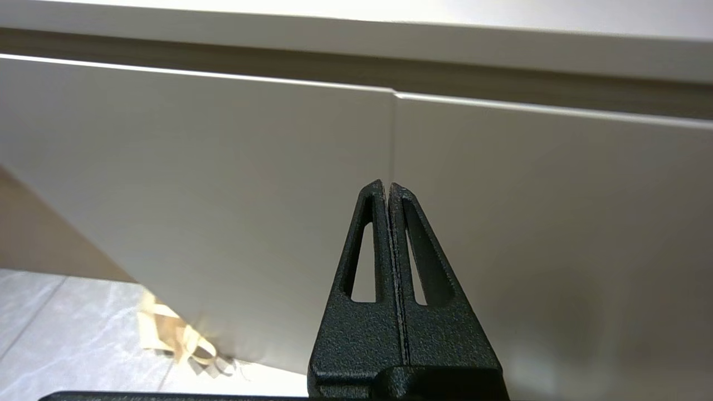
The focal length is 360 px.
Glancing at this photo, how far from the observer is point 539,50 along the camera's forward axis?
0.685ft

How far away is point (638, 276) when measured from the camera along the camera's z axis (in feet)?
1.129

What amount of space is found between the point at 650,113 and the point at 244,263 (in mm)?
474

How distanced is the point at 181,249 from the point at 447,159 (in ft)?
1.376

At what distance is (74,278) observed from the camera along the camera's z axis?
1.138 metres

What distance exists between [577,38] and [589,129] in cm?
6.5

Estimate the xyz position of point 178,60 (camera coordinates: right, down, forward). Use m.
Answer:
(-0.135, -0.110, 0.272)

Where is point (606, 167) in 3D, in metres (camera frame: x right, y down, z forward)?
(0.178, -0.027, 0.256)

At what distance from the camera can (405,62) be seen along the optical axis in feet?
0.786

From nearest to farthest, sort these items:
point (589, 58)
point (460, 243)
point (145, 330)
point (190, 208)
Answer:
point (589, 58)
point (460, 243)
point (190, 208)
point (145, 330)

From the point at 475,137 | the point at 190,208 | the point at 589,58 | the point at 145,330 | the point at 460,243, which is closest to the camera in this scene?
the point at 589,58

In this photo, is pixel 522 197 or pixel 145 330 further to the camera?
pixel 145 330

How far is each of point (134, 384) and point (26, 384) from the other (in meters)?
0.307

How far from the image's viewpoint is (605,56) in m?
0.203

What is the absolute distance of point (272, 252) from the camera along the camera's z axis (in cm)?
47.4

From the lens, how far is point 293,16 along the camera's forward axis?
0.736 ft

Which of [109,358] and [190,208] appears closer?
[190,208]

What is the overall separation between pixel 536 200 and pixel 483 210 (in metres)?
0.043

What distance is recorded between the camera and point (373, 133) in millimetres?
282

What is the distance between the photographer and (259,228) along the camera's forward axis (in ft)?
1.420

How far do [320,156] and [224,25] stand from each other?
0.397 feet

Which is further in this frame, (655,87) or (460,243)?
(460,243)

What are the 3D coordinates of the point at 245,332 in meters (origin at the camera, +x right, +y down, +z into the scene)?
(-0.241, 0.274, 0.783)
